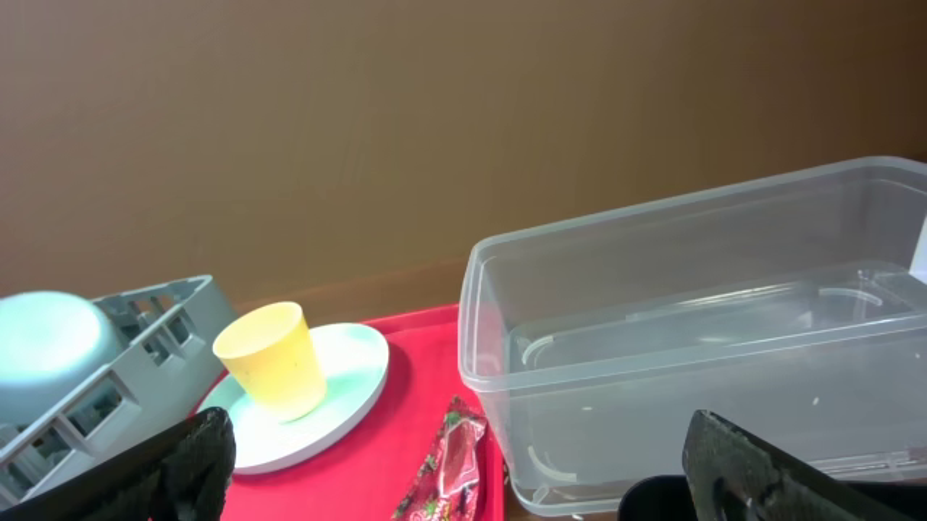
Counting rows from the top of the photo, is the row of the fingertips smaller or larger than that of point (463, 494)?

smaller

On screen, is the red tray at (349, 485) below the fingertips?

yes

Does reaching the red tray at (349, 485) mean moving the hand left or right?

left

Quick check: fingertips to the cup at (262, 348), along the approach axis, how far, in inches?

9.0 inches

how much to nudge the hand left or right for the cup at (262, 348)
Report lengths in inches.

6.0 inches left

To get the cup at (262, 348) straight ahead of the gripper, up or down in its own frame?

down

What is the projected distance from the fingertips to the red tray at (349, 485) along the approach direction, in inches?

6.4 inches

